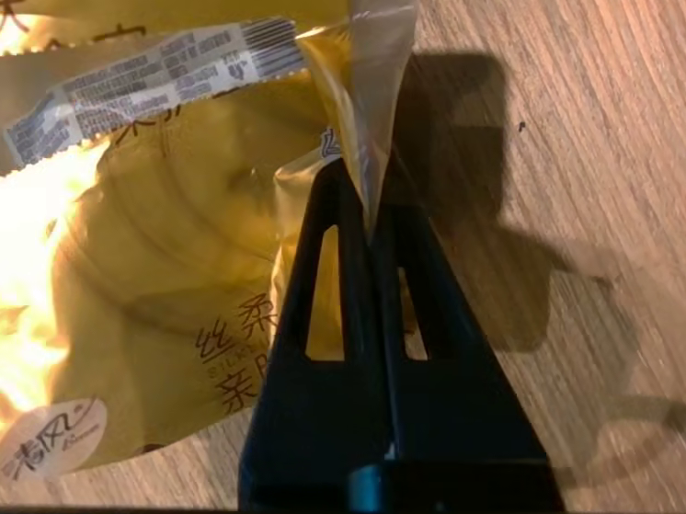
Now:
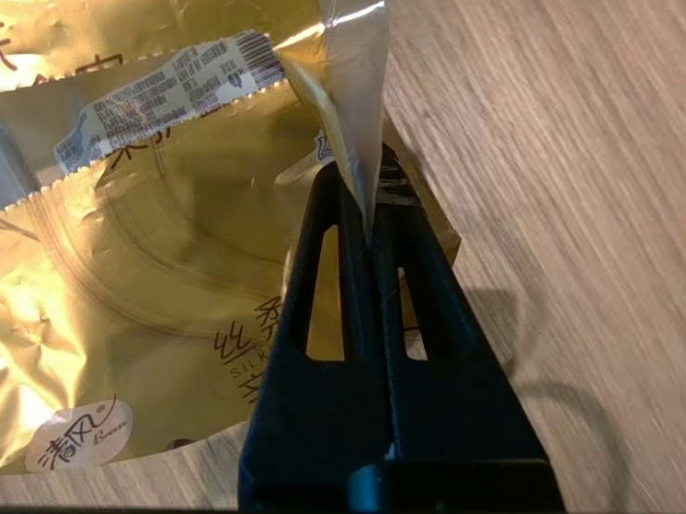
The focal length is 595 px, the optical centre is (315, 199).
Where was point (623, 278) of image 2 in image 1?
out of view
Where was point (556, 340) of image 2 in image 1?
[683, 449]
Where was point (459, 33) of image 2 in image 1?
[580, 7]
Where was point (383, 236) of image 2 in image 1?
on the gripper
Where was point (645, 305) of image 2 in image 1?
out of view
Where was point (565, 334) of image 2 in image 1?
out of view
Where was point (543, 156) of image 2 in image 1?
out of view
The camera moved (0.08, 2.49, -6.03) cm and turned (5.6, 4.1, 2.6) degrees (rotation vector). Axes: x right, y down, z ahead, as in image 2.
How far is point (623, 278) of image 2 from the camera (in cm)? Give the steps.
Match in image 1: out of view, so can't triangulate
Estimated depth ≈ 21.1 cm
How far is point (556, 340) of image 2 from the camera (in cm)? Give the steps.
Match in image 1: (683, 449)
Lens distortion: small
Corrected for the turn = (683, 449) rotated by (-5.6, -4.1, -2.6) degrees = (653, 492)
Disparity in y = 492 - 340 = 152 px
Pixels from centre = 492 - 199 = 293 px
Depth = (focal length * move down - pixels from centre * move ahead) / disparity = (595 * 2.49 - 293 * (-6.03)) / 152 = (1481.55 - (-1766.79)) / 152 = 3248.34 / 152 = 21.4 cm
